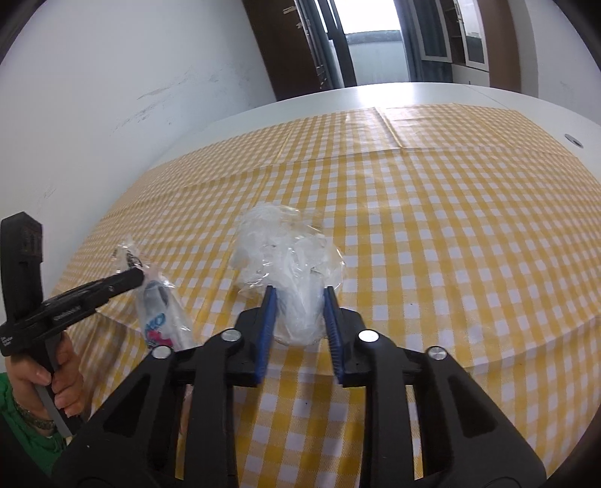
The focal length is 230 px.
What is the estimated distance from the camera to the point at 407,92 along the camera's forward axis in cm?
51.3

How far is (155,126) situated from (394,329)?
41.43 inches

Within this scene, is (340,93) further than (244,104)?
No

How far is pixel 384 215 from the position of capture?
20.1 cm

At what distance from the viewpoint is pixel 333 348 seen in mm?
80

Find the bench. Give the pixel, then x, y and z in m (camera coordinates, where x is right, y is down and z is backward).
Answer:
[450,225], at (0.132, -0.012, -0.169)

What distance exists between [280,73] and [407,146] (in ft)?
6.766

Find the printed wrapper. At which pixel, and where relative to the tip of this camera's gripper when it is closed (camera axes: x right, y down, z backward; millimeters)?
(157, 315), offset (-114, 25, -23)

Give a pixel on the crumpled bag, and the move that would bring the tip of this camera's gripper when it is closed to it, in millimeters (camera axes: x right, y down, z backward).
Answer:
(289,255), offset (-7, -26, -4)

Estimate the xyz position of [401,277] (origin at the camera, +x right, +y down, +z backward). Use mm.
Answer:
(73, 28, -152)

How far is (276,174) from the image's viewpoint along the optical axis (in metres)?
0.317

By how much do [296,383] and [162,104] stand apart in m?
1.118

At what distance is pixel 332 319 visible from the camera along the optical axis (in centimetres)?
9.4

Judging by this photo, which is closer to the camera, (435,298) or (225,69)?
(435,298)

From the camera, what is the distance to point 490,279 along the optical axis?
123mm

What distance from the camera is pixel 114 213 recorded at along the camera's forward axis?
478 mm

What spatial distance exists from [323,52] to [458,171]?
9.574ft

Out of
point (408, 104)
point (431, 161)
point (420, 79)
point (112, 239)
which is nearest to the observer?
point (431, 161)

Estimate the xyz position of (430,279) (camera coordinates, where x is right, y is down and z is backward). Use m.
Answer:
(0.093, 0.030, -0.143)

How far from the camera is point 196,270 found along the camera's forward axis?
8.61 inches
